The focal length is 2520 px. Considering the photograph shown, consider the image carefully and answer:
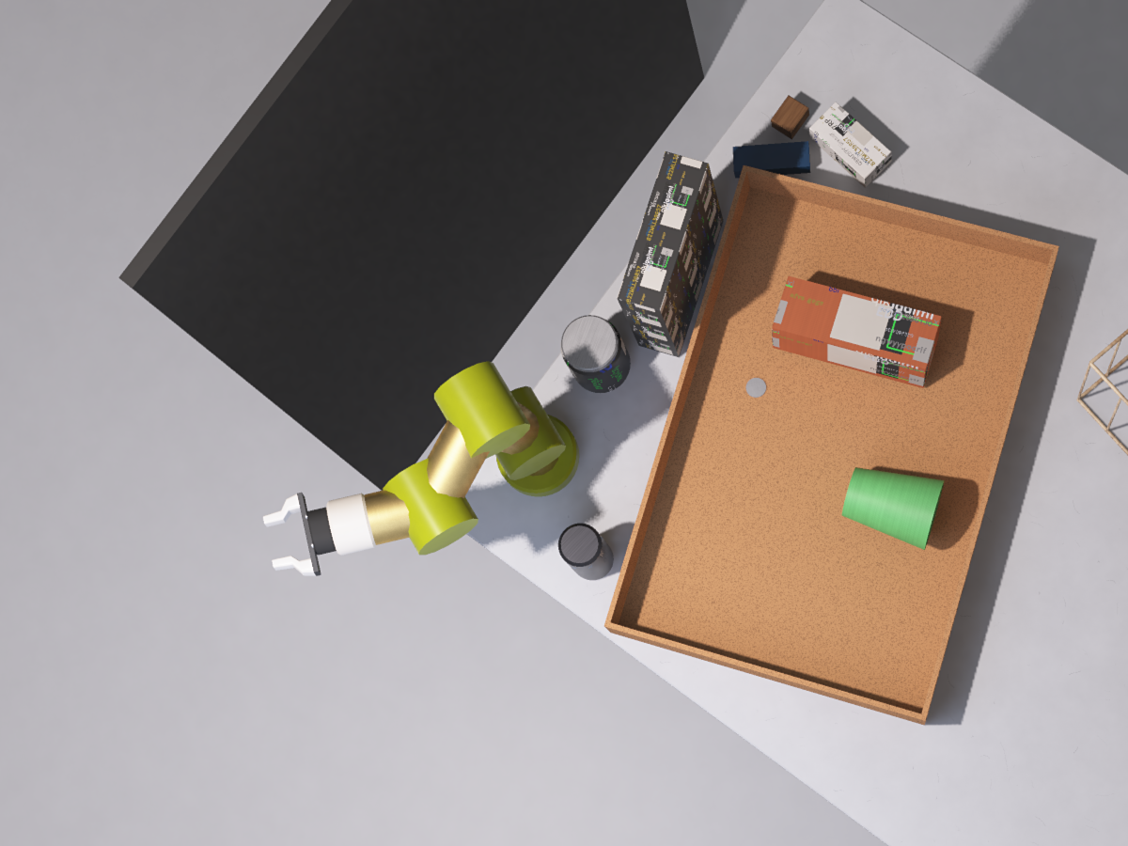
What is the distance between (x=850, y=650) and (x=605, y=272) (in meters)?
1.236

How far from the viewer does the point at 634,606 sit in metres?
3.121

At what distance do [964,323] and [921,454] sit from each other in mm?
174

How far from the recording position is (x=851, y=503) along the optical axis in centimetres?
303.9

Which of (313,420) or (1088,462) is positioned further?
(313,420)

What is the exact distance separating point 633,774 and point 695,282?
3.741ft

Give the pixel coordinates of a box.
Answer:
(850,145)

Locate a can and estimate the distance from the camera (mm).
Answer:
(586, 551), 3009 mm

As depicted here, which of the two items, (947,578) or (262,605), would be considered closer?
(947,578)

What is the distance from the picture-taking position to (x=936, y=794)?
3033 millimetres

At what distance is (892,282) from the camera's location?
10.355ft

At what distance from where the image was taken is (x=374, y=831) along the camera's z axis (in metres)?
4.033

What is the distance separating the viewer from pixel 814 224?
3.184 metres

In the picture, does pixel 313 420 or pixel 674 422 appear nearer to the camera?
pixel 674 422

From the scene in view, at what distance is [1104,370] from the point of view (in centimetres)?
310.3

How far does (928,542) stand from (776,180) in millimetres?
487

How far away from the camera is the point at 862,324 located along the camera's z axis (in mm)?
3075

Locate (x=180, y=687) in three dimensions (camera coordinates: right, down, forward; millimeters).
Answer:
(-628, 433, 4120)

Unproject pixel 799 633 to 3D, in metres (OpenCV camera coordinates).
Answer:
(0.289, 0.258, 3.088)
